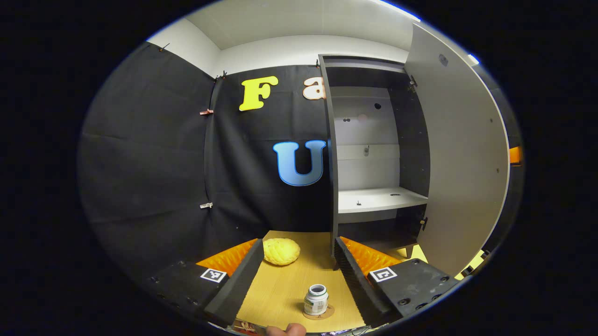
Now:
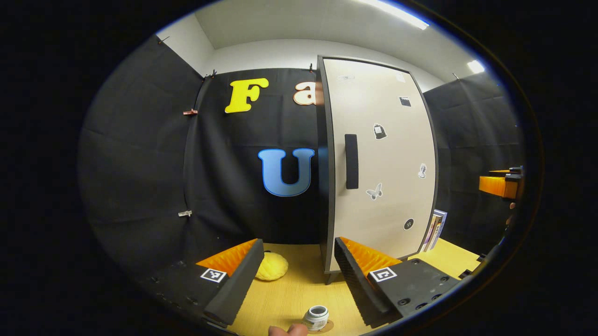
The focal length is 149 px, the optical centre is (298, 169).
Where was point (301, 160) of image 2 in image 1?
[313, 151]
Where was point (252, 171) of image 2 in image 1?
[269, 163]
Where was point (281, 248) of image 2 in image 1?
[294, 235]
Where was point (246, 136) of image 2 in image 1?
[261, 131]
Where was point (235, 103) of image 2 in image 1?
[248, 101]
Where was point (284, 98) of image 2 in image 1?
[294, 94]
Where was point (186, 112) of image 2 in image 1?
[202, 112]
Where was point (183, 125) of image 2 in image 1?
[200, 125]
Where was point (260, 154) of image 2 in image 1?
[275, 147]
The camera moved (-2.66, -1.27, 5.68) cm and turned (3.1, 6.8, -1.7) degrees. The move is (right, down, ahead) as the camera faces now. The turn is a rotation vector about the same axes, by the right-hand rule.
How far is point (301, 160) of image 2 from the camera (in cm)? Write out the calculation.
In image 1: (313, 151)
Lens distortion: small
With the camera's turn undone = (313, 151) rotated by (-3.1, -6.8, 1.7) degrees = (296, 159)
Disparity in x = 296 − 301 = -5 px, too small to triangulate
Estimated depth ≈ 80.7 cm
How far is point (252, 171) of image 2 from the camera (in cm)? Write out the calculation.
In image 1: (269, 163)
Lens distortion: small
With the camera's turn undone = (269, 163) rotated by (-3.1, -6.8, 1.7) degrees = (250, 170)
Disparity in x = 250 − 252 = -2 px, too small to triangulate
Estimated depth ≈ 80.1 cm
